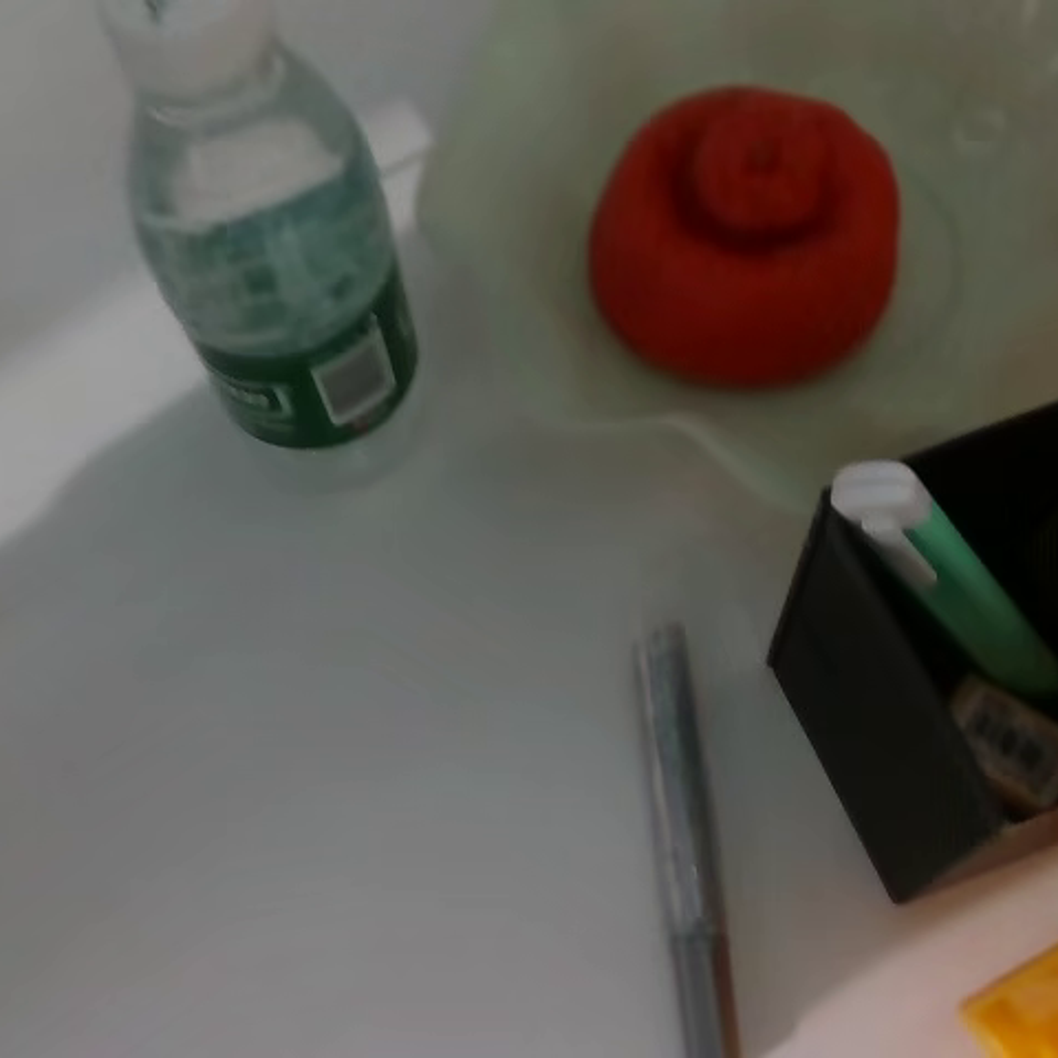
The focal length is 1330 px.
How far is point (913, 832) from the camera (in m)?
0.29
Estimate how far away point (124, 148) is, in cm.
46.4
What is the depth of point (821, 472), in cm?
37.3
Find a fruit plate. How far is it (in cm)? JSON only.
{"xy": [957, 87], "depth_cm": 40.8}
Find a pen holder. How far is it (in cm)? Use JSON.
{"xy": [869, 673], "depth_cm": 27.1}
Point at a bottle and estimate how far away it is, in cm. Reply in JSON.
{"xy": [263, 225], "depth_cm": 29.8}
